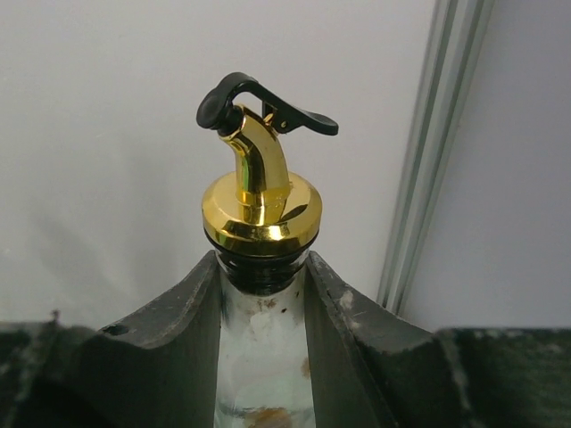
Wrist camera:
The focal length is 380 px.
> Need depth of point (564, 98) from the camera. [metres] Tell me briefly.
Roughly 0.295 m.
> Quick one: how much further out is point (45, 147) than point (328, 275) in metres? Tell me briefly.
Something like 0.124 m.
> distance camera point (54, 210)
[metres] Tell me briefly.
Its depth is about 0.267 m.
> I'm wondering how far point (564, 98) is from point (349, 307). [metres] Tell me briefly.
I'd say 0.301 m.
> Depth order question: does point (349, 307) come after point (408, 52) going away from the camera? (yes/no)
No
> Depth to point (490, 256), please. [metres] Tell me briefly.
Around 0.408 m.
